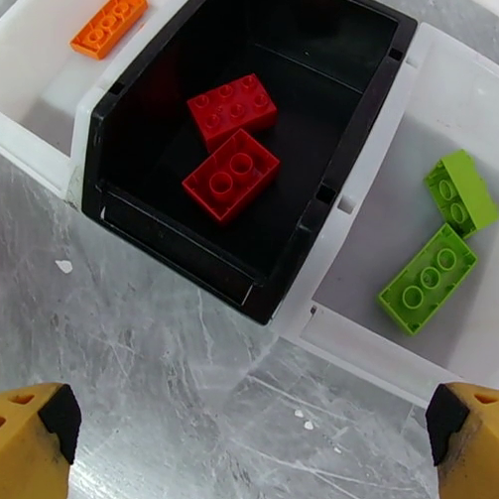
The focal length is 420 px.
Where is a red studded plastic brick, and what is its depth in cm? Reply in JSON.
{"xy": [229, 180], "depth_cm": 23.4}
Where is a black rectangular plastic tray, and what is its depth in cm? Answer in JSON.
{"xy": [322, 46], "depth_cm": 25.7}
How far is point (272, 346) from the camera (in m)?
0.227
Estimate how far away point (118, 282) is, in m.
0.241
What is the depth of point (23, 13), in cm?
22.6
